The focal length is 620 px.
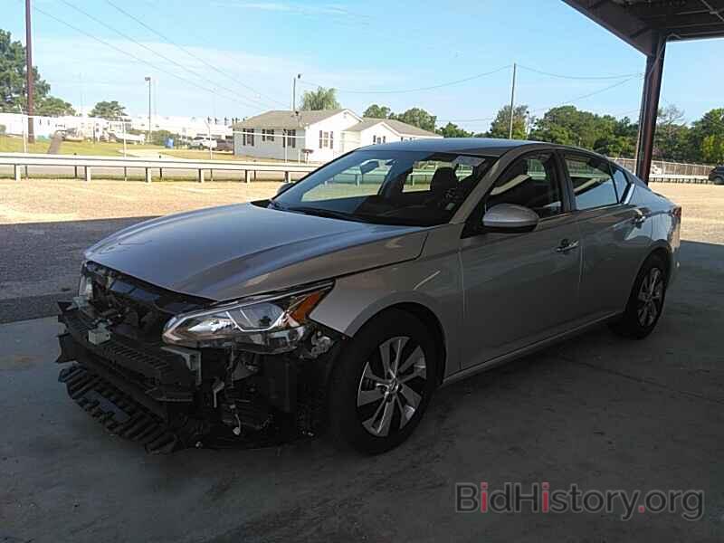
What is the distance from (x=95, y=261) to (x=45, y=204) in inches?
429

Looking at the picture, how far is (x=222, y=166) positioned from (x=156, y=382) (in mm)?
21348

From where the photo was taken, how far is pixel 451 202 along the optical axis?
3.70 metres

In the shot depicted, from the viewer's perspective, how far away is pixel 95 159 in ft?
65.1

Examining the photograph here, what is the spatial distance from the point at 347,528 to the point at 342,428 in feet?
1.57

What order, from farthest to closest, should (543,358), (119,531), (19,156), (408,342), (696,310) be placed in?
(19,156), (696,310), (543,358), (408,342), (119,531)

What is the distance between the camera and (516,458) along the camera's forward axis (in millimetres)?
3236

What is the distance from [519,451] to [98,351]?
7.30 feet

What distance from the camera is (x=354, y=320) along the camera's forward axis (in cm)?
289

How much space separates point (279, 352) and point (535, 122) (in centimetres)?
8077

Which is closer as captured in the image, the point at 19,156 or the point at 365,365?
the point at 365,365

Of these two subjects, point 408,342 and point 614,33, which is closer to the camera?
point 408,342

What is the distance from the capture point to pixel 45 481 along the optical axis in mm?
2895

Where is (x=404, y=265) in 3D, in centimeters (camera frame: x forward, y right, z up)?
(316, 22, 3)

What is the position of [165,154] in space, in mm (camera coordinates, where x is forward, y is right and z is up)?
(42281, -13438, 8001)

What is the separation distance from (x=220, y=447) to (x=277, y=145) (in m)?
52.1

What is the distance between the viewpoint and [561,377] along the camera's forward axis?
14.4 ft

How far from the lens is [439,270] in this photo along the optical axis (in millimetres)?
3311

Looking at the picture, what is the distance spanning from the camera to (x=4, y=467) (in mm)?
2988

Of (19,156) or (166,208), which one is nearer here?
(166,208)

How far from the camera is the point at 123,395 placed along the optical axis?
118 inches

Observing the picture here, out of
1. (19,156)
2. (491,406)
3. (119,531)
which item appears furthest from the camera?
(19,156)

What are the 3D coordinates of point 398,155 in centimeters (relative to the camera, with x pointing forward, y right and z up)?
(445, 26, 83)
